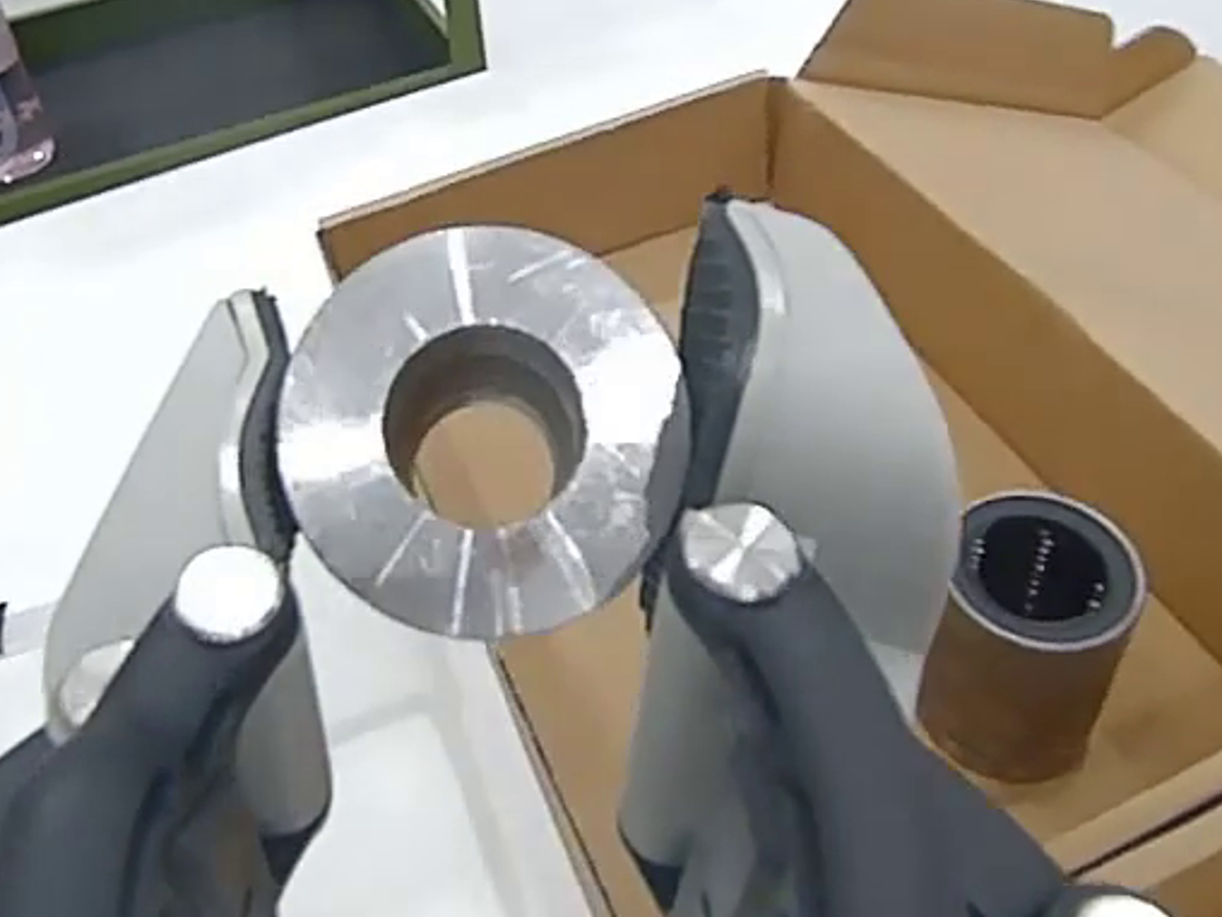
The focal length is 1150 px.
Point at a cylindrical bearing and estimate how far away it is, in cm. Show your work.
Position in the image: (472, 316)
Edges: (277, 433), (681, 433)
Size in pixels = 681 - 277 = 404 px
Physical size ~ 3.7 cm
Distance from the camera = focal length * physical size / size in pixels = 1150 * 3.7 / 404 = 10.5 cm
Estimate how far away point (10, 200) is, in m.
0.90
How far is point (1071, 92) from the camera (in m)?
0.56
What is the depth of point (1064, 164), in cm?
49.4
